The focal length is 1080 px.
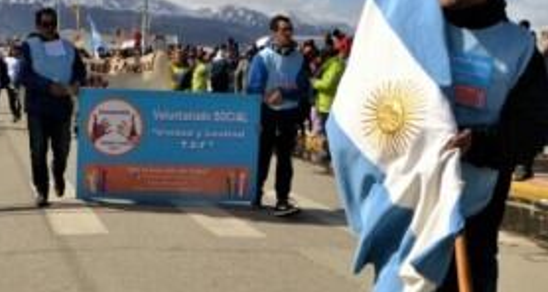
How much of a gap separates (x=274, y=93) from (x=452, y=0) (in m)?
6.53

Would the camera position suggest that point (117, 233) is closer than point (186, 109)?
Yes

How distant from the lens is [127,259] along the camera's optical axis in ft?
25.3

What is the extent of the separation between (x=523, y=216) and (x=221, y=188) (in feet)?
11.1

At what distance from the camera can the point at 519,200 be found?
44.7 ft

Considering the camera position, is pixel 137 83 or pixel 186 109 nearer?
pixel 186 109

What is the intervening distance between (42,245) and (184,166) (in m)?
2.89

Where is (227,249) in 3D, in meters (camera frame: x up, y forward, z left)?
(-0.80, 8.34, 0.36)

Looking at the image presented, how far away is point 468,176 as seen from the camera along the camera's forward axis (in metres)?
3.74

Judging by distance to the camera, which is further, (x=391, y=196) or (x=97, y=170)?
(x=97, y=170)

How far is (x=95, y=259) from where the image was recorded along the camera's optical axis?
7663 mm

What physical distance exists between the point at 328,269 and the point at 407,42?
4228 millimetres

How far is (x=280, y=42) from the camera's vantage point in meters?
10.4

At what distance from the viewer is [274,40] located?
1046cm

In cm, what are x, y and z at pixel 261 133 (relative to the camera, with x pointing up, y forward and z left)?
(13, 1077, 13)

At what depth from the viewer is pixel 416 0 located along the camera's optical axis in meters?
3.75

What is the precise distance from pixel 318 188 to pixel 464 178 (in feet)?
31.2

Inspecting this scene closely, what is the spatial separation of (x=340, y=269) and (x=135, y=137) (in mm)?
3655

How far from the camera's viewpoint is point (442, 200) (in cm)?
357

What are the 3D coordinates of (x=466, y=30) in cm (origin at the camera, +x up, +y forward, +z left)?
(40, 380, -66)

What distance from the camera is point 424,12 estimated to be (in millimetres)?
3721

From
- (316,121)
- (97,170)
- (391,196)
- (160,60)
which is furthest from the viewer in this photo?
(160,60)

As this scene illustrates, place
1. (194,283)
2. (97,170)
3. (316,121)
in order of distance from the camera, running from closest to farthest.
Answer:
1. (194,283)
2. (97,170)
3. (316,121)
